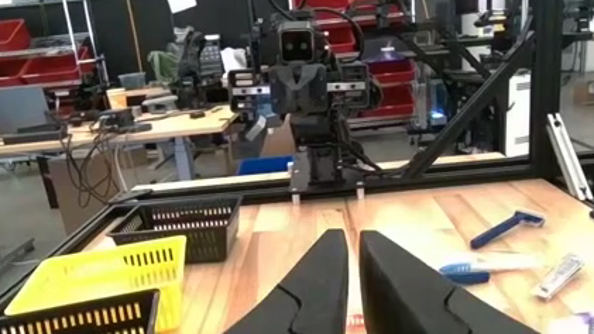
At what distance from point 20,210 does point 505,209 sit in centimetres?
374.2

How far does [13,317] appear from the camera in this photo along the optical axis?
0.39 m

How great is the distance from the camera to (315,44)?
2.013 ft

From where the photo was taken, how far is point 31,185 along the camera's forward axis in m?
4.12

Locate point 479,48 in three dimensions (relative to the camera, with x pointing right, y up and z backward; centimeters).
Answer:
(129.7, 84.4, -322.0)

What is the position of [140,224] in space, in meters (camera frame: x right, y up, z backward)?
(-0.218, -0.081, -0.641)

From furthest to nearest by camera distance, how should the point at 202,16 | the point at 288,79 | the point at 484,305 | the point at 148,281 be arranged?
1. the point at 202,16
2. the point at 288,79
3. the point at 148,281
4. the point at 484,305

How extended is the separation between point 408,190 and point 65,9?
395.4 cm

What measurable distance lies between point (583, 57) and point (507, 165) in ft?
12.60

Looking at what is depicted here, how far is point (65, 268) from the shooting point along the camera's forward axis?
502 mm

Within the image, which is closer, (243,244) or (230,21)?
(243,244)

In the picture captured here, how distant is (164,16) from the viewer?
12.554 feet

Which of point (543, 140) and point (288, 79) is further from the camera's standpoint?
point (543, 140)

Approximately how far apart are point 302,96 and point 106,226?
39.9 cm

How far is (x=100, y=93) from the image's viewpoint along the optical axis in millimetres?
2577

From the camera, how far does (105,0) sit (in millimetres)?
3826

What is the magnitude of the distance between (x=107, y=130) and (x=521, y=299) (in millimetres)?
1950

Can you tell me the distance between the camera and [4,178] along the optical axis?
4333 mm

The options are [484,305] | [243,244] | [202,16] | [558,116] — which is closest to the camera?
[484,305]

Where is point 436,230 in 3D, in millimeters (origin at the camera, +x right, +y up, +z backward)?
(185, -84, -597)

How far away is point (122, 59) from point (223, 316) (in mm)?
3865

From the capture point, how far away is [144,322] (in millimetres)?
409

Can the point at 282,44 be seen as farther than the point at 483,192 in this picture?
No
